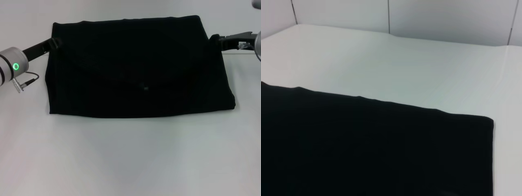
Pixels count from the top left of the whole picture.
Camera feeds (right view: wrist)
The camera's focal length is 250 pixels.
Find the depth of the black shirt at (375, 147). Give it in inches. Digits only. 15.9
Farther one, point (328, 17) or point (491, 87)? point (328, 17)
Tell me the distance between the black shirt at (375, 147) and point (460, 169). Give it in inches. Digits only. 5.3
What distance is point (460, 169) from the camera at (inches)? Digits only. 14.2
